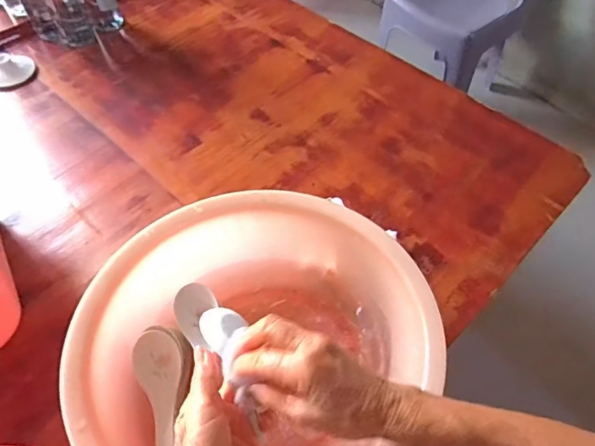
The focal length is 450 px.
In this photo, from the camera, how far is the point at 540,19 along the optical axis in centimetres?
137.8

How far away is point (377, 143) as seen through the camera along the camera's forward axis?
70.5cm

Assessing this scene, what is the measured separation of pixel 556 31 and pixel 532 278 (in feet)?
2.509

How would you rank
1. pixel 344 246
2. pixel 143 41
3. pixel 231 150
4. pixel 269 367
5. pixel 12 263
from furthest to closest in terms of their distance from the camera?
pixel 143 41 > pixel 231 150 > pixel 12 263 > pixel 344 246 > pixel 269 367

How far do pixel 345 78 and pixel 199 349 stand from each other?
57.7 centimetres

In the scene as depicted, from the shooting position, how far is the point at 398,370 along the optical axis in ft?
1.425

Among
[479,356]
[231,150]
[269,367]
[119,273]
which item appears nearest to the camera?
[269,367]

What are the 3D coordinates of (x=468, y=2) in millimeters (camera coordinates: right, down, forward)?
(507, -639, 1380)

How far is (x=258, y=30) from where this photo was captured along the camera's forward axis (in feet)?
2.882

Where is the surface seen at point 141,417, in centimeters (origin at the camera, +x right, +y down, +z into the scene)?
(-14.5, 18.2, 41.7)

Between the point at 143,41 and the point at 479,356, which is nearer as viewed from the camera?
the point at 143,41

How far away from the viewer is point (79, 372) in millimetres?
384

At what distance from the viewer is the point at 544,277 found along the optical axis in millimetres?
1463

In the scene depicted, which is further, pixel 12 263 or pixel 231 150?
pixel 231 150

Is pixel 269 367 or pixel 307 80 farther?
pixel 307 80

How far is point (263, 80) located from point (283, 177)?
22.0 centimetres

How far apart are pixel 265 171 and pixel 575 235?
4.359ft

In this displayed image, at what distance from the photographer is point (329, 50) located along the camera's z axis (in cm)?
83.4

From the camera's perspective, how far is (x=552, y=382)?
1287 mm

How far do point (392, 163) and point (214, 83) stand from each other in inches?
13.09

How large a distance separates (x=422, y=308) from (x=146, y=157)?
0.462 m

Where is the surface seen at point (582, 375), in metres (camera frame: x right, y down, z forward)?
(0.835, 0.445, 1.223)

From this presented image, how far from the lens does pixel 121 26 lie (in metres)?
0.902
